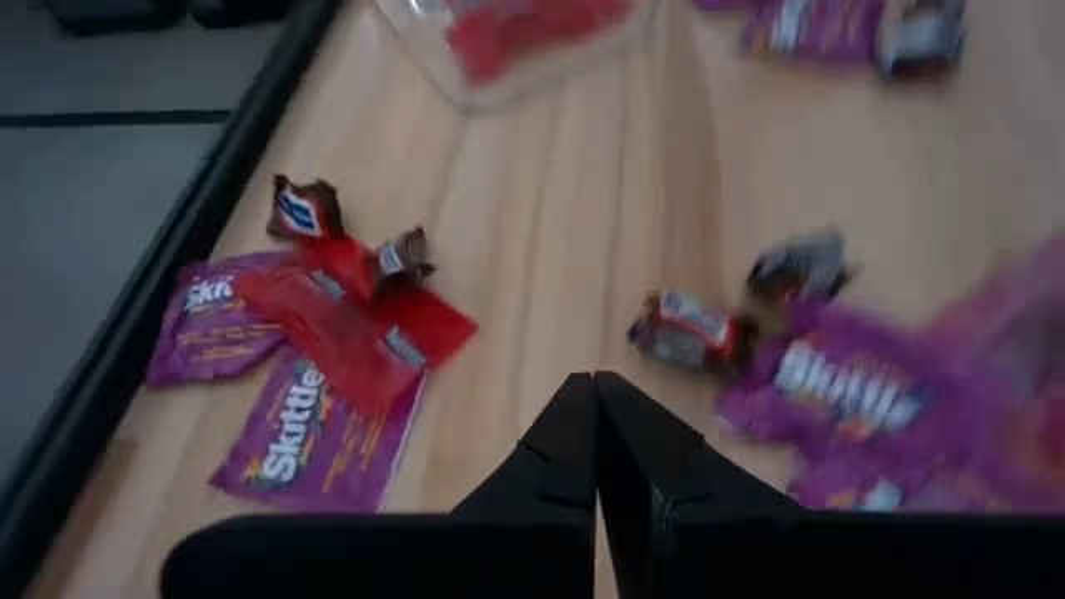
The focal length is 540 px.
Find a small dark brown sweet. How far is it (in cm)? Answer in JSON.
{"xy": [305, 215], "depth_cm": 28.5}
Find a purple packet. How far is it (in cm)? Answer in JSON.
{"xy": [312, 460], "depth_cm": 22.5}
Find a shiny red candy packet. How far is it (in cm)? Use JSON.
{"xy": [501, 30], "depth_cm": 34.1}
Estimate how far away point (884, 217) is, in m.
0.248
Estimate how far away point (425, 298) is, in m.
0.261
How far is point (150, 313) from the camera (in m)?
0.267
